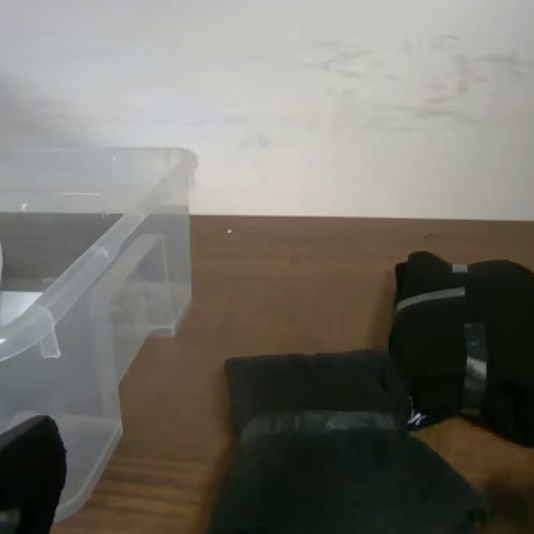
To line up with the black garment at (500, 309), the gripper must shift right.
Measured along the approach axis, the fingertips are short of the black garment at (500, 309) by 23.0 centimetres.
